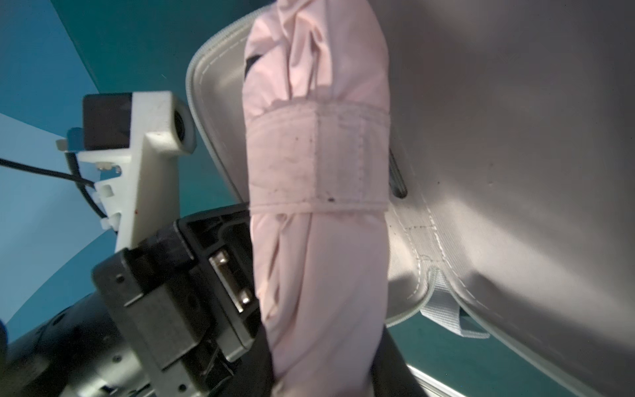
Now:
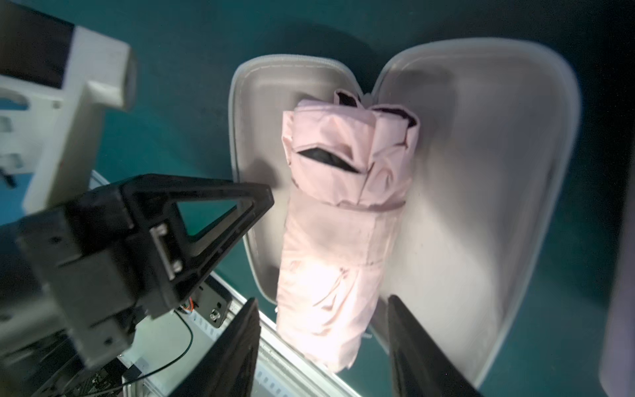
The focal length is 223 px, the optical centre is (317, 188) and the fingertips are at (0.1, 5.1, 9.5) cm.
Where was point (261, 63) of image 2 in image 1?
[207, 60]
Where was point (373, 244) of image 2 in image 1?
[324, 158]
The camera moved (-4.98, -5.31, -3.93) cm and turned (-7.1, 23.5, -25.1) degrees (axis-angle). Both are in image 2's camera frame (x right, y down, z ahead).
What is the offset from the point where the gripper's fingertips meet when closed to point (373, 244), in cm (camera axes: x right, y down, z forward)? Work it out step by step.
Same point in image 1: (324, 158)
Lens distortion: small
Without the rotation = (324, 158) rotated by (7.1, -23.5, 25.1) degrees = (251, 112)
Disparity in y = 112 - 244 = -132 px
Pixels from centre = 112 - 188 = -76 px
Depth = (focal length × move down - pixels from centre × move ahead) / disparity = (223 × (-5.31) - (-76) × (-3.93)) / (-132) = (-1184.13 - 298.68) / (-132) = -1482.81 / (-132) = 11.2 cm
Right of the camera ≈ 2.8 cm
Down from the camera ≈ 2.6 cm
From the fingertips = (right, down, depth) - fingertips = (2.8, 2.6, 11.2) - (0.1, 5.1, 9.5) = (2.7, -2.5, 1.7) cm
If I closed now, would that point be between the fingertips? no
